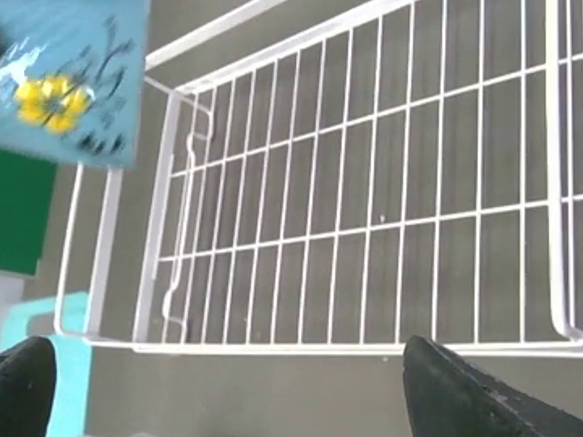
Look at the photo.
the blue mug seen at 59,99 lateral offset from jaws (mm; positive means right) = -70
tool tip to the blue mug seen at 59,99 along axis (mm) = 133
